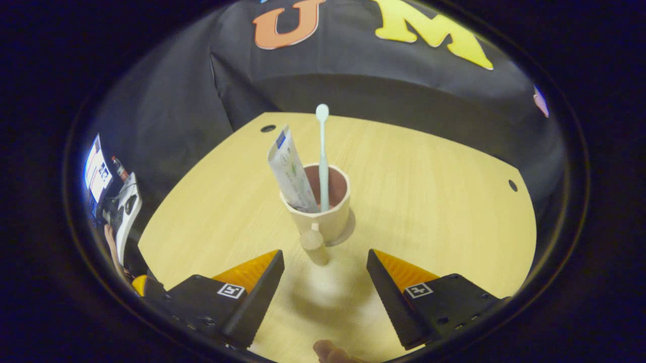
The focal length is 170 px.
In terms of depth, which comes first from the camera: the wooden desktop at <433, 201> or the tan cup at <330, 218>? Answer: tan cup
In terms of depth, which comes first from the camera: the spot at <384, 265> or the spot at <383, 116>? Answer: spot at <384, 265>
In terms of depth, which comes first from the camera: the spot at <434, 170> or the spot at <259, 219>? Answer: spot at <259, 219>
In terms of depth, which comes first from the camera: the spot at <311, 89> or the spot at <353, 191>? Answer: spot at <353, 191>
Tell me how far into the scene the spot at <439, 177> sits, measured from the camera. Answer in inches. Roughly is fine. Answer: 11
